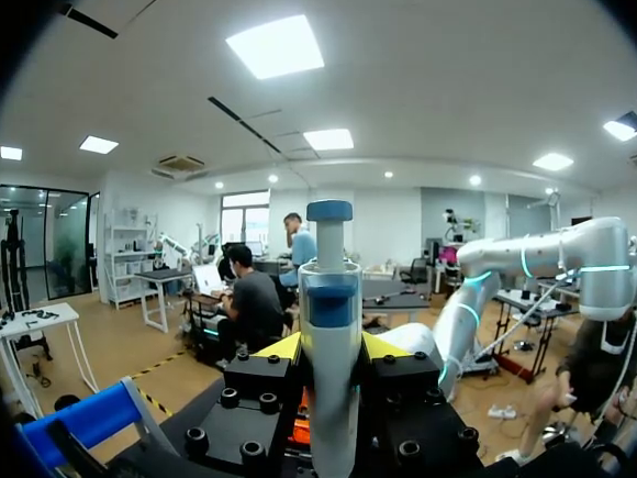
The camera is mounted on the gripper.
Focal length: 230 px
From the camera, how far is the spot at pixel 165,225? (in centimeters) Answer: 442.7 cm
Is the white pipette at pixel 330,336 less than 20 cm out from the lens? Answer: yes
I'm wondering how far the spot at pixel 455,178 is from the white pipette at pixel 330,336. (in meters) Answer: 4.981 m
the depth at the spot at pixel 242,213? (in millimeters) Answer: 5823 mm
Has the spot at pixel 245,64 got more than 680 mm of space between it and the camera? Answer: yes
